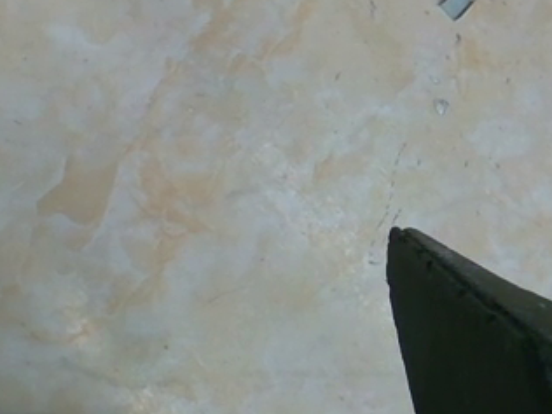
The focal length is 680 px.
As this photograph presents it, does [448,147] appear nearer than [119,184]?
No

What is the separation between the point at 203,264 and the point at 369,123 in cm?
11.8

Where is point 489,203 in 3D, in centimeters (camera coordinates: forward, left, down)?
(38.7, -11.4, -0.3)

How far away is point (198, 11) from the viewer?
0.345m

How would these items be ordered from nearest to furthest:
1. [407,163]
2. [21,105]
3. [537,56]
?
[21,105] → [407,163] → [537,56]

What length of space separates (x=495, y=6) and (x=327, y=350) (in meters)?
0.222

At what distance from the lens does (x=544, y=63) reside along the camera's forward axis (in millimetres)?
414

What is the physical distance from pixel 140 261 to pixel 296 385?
9.5cm

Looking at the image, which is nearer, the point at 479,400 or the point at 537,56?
the point at 479,400

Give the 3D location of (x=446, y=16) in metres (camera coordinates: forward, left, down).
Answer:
(0.396, -0.096, -0.108)

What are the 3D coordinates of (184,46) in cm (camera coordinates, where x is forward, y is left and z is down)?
(34.0, 4.7, -8.2)

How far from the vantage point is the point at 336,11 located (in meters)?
0.372

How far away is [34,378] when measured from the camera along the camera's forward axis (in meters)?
0.294

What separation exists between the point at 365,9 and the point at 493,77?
0.083 meters

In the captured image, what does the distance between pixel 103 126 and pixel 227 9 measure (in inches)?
3.61

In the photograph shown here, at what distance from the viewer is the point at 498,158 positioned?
393mm

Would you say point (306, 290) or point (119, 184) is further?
point (306, 290)

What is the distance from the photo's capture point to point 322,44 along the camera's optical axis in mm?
366

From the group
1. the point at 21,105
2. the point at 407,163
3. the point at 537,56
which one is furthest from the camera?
the point at 537,56

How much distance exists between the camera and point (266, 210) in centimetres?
34.2

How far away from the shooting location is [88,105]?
0.319 metres

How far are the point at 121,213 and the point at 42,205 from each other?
3.7cm

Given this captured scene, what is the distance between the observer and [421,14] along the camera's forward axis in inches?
15.37
